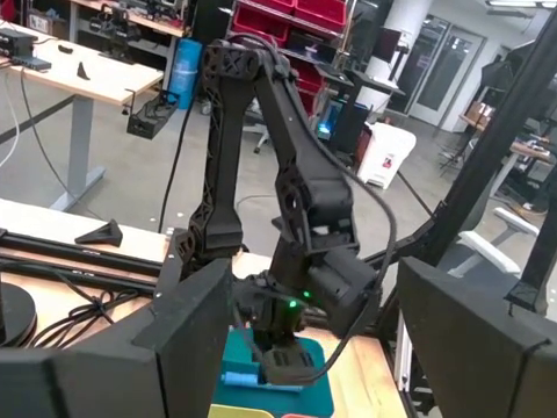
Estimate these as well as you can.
**Question:** What depth does the camera see the surface at (405, 171) at?
A. 4.7 metres
B. 3.1 metres
**Answer:** A

**Question:** What distance is the surface at (476, 38) from the camera at?
A. 3.3 metres
B. 4.9 metres
**Answer:** B

**Question:** How far does the surface at (130, 197) lie from the point of view of this shot?
A. 4.1 metres
B. 1.4 metres
C. 2.4 metres
**Answer:** C

